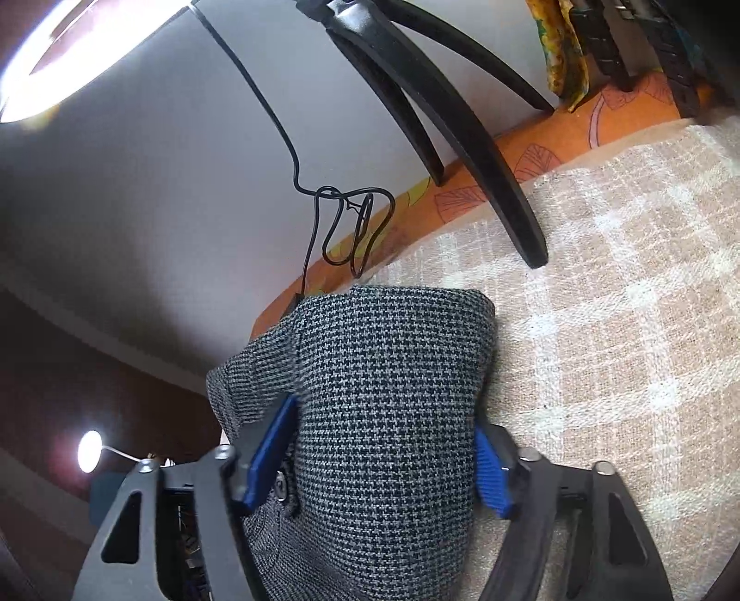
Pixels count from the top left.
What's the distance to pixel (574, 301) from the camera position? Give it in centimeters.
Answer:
8.0
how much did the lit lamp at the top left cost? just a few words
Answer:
can't tell from the photo
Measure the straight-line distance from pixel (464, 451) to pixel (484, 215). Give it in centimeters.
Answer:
11.3
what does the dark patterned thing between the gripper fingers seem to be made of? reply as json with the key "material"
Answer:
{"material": "fabric"}
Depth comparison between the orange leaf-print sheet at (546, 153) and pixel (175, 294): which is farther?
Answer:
pixel (175, 294)
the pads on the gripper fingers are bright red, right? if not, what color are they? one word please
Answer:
blue
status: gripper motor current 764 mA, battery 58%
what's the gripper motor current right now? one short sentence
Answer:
the gripper motor current is 764 mA.
